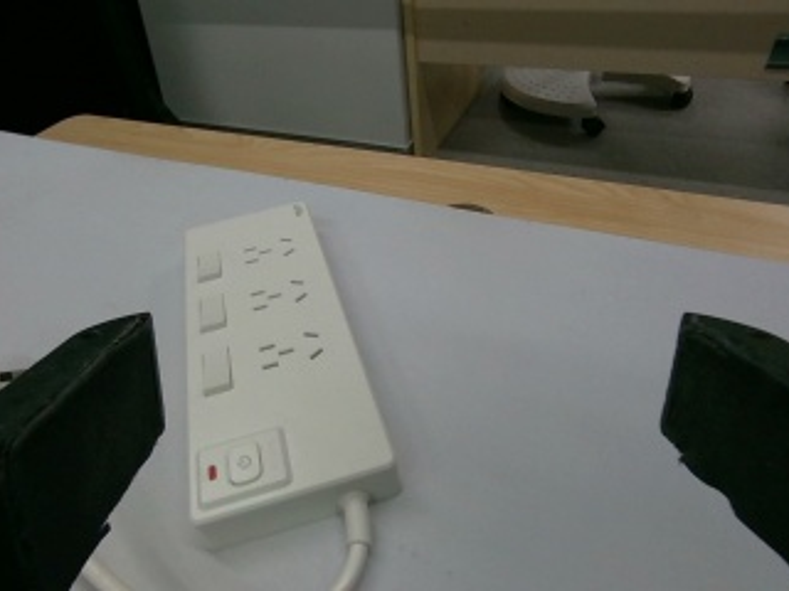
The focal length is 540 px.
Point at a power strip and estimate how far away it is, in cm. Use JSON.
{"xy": [269, 370], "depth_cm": 26.1}
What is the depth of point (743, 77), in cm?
113.7
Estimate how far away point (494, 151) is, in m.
1.65
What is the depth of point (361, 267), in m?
0.35
